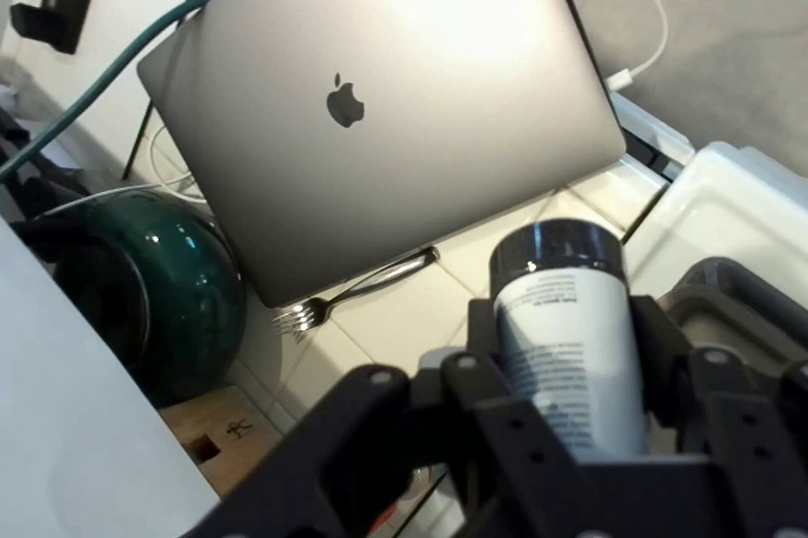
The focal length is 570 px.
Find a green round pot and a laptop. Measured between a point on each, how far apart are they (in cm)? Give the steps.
Green round pot: pixel (171, 284), depth ≈ 51.1 cm
Laptop: pixel (395, 136), depth ≈ 43.4 cm
Gap in the image plane ≈ 24.0 cm
Depth gap = 51.1 - 43.4 = 7.7 cm
Total distance = √(gap in the image plane² + depth gap²) = √(24.0² + 7.7²) = 25.2 cm
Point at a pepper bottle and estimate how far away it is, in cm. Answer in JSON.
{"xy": [574, 360], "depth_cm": 13.6}
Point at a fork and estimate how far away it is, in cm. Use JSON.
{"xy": [365, 287], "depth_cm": 49.9}
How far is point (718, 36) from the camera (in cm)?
119.3
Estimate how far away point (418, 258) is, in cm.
47.5
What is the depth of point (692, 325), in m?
0.359
